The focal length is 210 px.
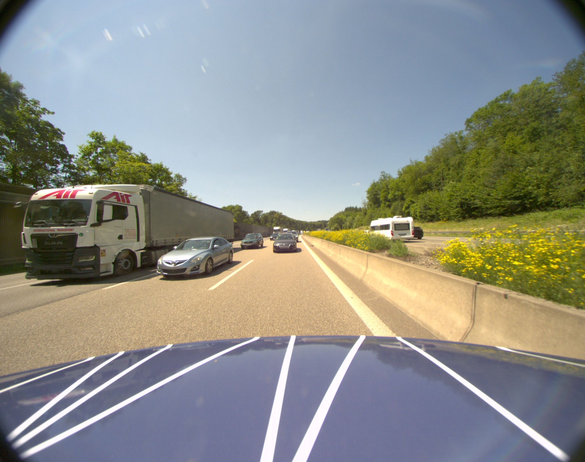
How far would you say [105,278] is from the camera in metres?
7.57

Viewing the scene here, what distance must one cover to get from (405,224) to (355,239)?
35.9 feet

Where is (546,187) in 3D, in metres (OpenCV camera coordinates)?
(29.72, -5.36, 24.17)

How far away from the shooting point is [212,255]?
841cm

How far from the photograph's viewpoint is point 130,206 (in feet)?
29.1

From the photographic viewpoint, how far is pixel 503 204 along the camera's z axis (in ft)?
86.4

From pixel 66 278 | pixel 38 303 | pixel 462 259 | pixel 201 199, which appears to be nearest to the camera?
pixel 462 259

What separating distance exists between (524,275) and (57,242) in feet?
38.3

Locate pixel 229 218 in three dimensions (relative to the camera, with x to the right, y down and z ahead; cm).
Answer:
(-676, -156, 2180)

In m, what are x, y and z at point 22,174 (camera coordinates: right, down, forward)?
(-25.19, -5.46, 19.07)

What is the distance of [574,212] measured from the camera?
20.2 metres

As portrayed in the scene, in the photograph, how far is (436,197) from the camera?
41.7 meters

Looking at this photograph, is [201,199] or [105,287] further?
[201,199]

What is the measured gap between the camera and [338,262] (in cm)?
911

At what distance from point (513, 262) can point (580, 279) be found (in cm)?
68

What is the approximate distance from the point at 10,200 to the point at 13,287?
772 centimetres

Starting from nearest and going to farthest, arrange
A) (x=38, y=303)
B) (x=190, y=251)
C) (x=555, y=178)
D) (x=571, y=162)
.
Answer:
(x=38, y=303) < (x=190, y=251) < (x=571, y=162) < (x=555, y=178)

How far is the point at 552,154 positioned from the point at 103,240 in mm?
43669

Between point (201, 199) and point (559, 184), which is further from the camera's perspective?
point (201, 199)

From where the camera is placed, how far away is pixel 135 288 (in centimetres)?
671

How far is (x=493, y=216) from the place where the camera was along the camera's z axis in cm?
3061

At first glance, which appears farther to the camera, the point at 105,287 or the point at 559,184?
the point at 559,184

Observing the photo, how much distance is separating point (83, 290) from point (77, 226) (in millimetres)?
2221
